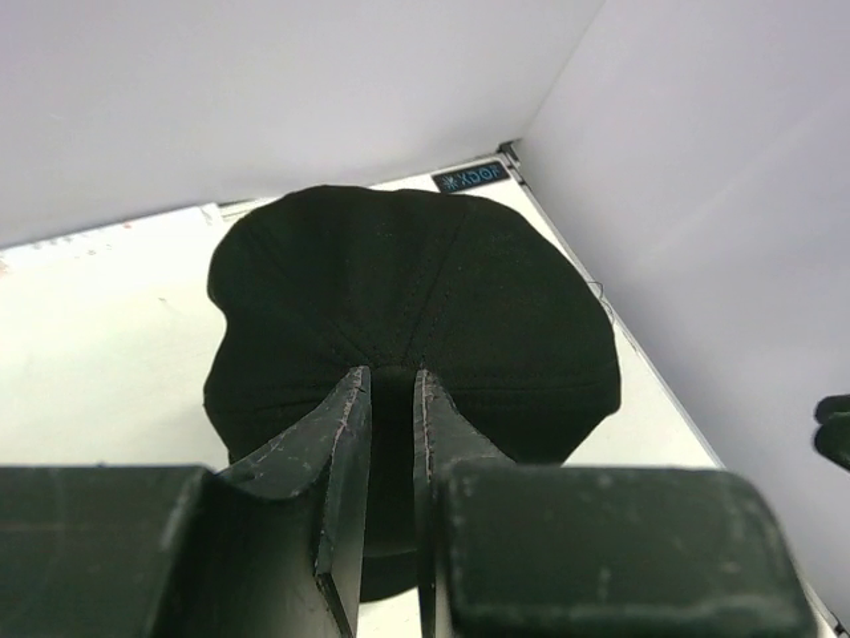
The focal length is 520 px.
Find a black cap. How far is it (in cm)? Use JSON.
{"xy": [335, 279], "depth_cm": 17.3}
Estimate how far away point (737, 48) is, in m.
0.468
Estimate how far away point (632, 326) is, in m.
0.653
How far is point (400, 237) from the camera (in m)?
0.181
